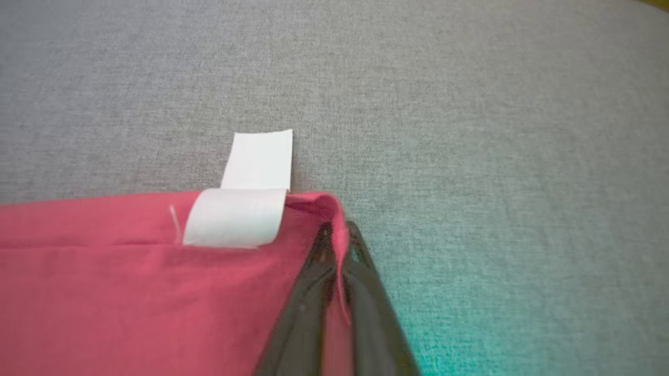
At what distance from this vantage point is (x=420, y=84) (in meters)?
0.125

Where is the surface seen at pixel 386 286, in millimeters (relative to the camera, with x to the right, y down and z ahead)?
(19, 29, 94)

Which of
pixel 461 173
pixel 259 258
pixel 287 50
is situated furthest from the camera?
pixel 287 50

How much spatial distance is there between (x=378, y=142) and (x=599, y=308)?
0.109m

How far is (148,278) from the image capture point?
0.082 meters

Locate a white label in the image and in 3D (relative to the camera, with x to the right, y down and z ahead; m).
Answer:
(245, 203), at (-0.030, -0.002, 0.087)

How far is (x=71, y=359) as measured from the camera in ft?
0.244

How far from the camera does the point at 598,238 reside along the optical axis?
10.3 centimetres

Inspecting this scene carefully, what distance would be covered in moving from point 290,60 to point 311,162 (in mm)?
60

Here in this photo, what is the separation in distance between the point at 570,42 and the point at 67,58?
285 mm

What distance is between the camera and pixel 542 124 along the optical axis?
12.0 cm

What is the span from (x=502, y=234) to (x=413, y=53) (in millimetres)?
100

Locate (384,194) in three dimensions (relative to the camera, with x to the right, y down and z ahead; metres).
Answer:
(0.020, -0.006, 0.105)

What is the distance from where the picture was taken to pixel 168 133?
0.365 ft

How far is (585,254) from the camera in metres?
0.101

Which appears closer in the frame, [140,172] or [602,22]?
[140,172]

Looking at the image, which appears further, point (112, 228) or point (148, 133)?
point (148, 133)

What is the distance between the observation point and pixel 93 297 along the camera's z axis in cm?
7.9
